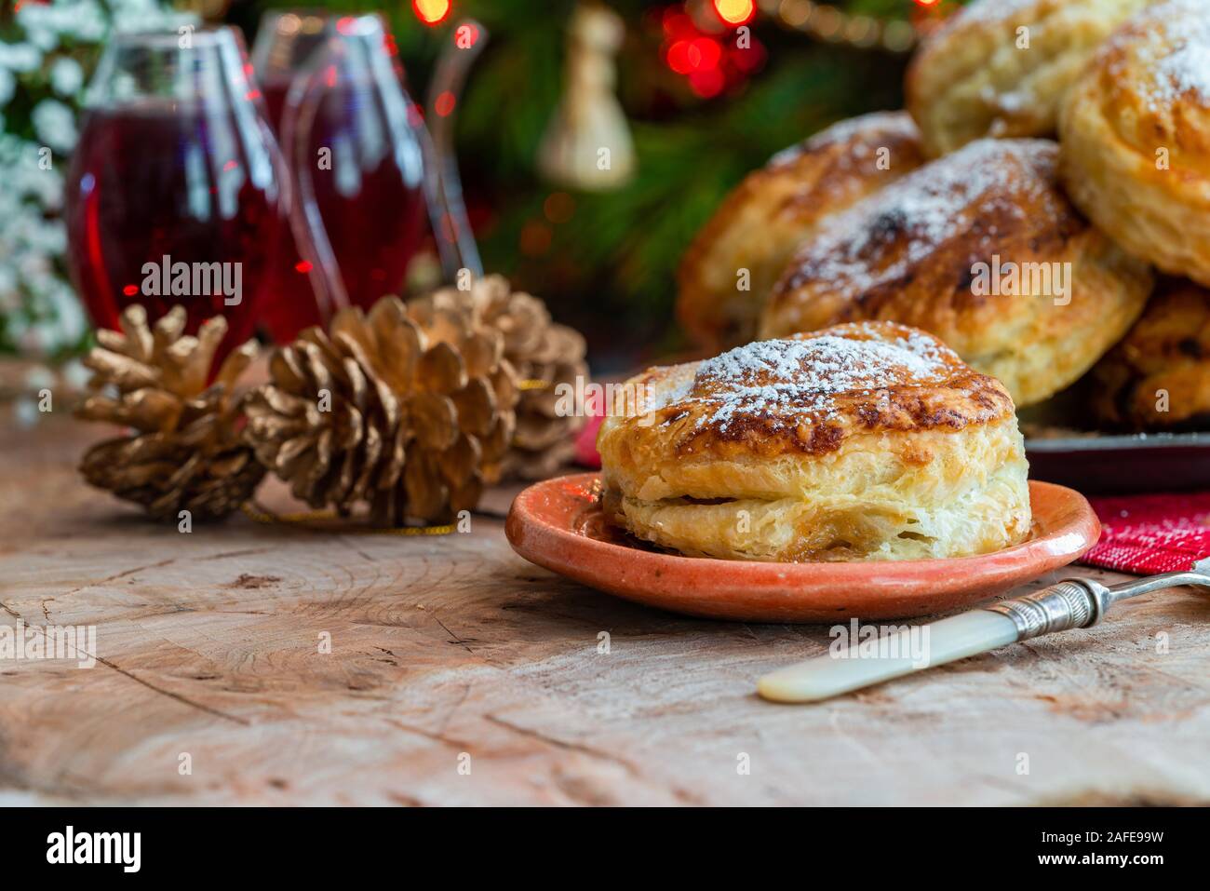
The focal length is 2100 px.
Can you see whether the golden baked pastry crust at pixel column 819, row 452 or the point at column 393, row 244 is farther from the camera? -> The point at column 393, row 244
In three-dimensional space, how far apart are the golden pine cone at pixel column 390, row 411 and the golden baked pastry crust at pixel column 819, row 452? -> 14.2 centimeters
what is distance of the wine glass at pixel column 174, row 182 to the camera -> 58.7 centimeters
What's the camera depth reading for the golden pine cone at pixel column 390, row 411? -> 54.2 centimeters
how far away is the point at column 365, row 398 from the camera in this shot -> 54.5 centimeters
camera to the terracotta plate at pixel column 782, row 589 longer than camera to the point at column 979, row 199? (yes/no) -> No
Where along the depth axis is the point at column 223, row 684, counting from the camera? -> 42.8 centimeters
